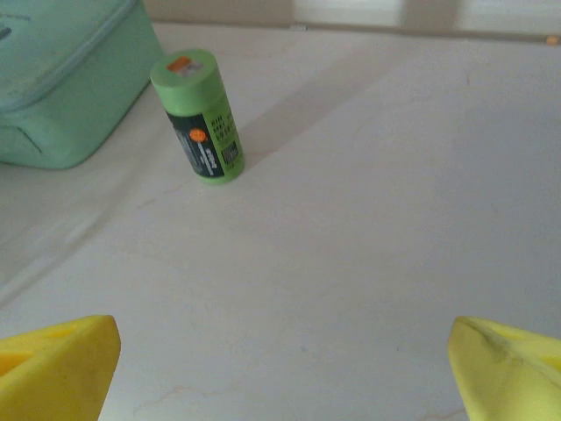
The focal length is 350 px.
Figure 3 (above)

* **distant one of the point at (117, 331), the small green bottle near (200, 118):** the small green bottle near (200, 118)
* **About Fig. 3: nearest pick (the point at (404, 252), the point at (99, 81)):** the point at (404, 252)
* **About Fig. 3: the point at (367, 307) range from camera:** 10 inches
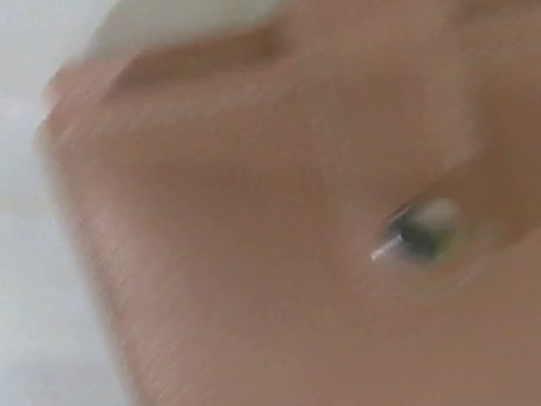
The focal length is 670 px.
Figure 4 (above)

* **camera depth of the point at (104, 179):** 4 inches
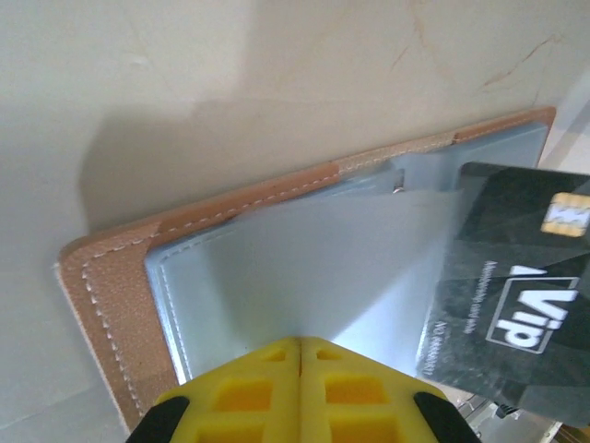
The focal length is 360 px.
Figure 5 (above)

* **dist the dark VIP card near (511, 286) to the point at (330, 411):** 3 inches
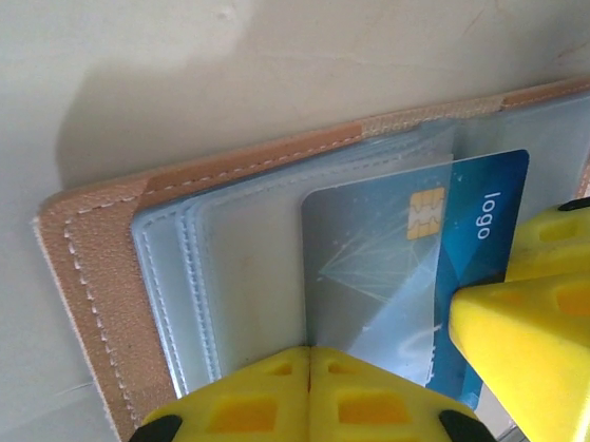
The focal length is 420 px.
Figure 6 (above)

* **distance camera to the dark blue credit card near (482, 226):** 4 inches
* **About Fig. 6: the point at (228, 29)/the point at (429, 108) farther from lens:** the point at (429, 108)
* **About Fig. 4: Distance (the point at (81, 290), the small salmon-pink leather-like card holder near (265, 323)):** 2 inches
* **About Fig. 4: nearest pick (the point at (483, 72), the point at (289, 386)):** the point at (483, 72)
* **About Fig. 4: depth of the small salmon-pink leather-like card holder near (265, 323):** 4 inches
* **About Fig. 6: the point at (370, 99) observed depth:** 3 inches
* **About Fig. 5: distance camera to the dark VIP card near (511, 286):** 4 inches
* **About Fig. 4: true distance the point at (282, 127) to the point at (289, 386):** 2 inches
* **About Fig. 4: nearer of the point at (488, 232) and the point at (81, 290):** the point at (488, 232)
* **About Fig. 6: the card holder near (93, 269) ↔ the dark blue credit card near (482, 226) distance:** 3 inches
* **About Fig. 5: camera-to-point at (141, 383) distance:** 3 inches
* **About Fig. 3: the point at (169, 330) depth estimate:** 10 inches
